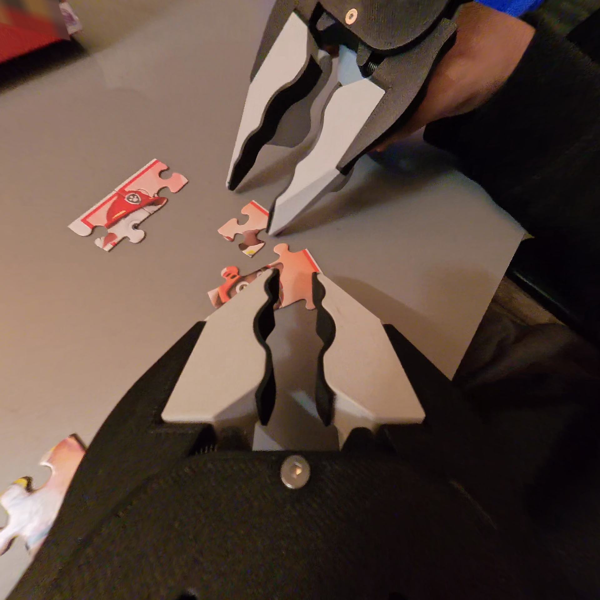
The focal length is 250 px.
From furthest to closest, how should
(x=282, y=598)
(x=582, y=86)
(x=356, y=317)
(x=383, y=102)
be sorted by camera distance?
1. (x=582, y=86)
2. (x=383, y=102)
3. (x=356, y=317)
4. (x=282, y=598)

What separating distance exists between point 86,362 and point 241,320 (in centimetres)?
11.4

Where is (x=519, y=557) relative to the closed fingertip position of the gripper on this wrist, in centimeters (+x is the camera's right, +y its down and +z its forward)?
(3.7, 5.7, -11.1)

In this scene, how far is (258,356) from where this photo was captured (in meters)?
0.081

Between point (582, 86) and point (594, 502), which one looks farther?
point (582, 86)

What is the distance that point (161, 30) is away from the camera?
9.89 inches

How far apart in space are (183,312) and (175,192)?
0.096 m

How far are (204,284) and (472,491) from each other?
162 mm

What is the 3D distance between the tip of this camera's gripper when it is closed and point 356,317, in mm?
62

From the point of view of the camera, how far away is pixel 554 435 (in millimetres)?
161

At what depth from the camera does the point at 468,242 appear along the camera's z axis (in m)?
0.211

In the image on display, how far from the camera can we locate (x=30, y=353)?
14.2 centimetres

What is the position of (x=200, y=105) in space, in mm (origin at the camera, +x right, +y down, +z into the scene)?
(-89, -173, 224)

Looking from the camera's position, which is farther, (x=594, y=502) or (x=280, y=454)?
(x=594, y=502)

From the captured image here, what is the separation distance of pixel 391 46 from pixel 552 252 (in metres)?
0.262

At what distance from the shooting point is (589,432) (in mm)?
154

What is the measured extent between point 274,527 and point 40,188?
251mm

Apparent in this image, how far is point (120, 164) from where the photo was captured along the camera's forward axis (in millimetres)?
192

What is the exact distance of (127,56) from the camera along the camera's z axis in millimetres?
233

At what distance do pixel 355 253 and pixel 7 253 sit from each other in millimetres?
230

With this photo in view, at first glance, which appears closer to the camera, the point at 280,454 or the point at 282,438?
the point at 280,454

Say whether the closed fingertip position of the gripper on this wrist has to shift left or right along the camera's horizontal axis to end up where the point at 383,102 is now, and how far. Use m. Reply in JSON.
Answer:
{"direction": "right", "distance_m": 0.042}

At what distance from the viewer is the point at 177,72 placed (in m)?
0.234

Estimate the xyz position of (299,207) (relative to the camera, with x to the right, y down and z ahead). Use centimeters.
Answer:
(0.0, -5.9, 16.2)

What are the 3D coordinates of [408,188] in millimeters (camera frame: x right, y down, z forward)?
(96, -98, 223)

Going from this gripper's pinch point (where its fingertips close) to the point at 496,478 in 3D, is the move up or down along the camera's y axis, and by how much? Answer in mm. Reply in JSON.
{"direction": "down", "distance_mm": 52}

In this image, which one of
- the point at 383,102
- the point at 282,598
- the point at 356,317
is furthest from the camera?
the point at 383,102
